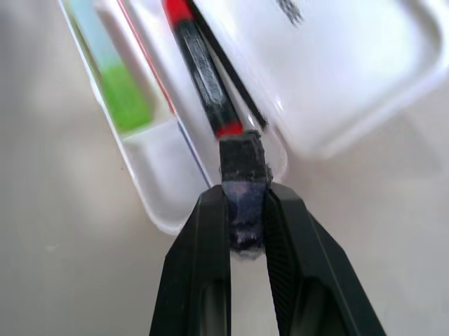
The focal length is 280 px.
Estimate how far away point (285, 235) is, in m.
0.07
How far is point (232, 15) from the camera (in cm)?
18.1
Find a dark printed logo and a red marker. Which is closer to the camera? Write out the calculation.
Dark printed logo: pixel (295, 13), depth ~ 14.4 cm
Red marker: pixel (223, 118), depth ~ 16.8 cm
Depths: 14.4 < 16.8
Answer: dark printed logo
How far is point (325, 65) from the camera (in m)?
0.14
